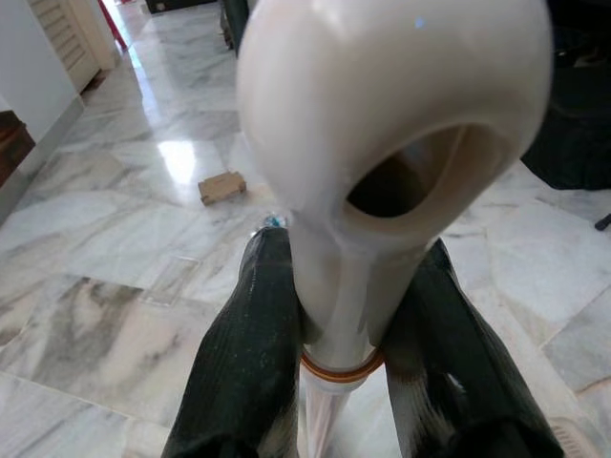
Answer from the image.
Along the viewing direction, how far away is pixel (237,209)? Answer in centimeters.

129.1 cm

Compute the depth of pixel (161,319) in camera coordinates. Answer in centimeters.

100.1 cm

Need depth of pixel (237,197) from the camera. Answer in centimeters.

134.0 cm

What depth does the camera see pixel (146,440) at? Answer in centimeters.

79.6 cm

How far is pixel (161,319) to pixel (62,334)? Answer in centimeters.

26.2 cm

